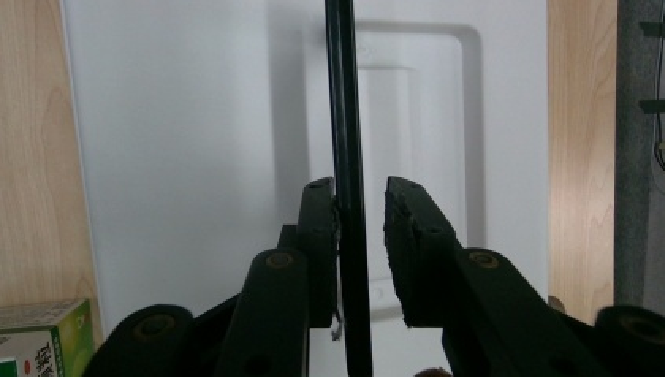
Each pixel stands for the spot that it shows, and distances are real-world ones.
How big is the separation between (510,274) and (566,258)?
0.33 meters

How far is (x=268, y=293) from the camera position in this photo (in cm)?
6.2

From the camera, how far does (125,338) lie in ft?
0.18

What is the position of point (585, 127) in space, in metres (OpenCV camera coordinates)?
(0.237, -0.057, 0.320)

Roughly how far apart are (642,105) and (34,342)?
1.50 meters

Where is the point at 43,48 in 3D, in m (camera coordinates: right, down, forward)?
(-0.186, -0.090, 0.220)

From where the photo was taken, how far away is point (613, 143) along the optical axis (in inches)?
12.94

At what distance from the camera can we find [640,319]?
0.06m

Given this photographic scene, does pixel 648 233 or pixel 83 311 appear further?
pixel 648 233

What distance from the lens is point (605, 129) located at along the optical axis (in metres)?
0.33

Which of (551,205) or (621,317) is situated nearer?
(621,317)

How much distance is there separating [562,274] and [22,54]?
0.47 meters

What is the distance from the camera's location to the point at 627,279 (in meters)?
1.14

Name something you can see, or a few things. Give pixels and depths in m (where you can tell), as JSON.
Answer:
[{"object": "green carton", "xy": [41, 335], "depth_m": 0.188}, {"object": "handle", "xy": [342, 118]}]

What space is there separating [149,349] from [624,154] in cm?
141.7

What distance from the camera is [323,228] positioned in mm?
81

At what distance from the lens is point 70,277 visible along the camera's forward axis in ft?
0.77

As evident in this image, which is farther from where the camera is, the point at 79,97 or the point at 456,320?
the point at 79,97
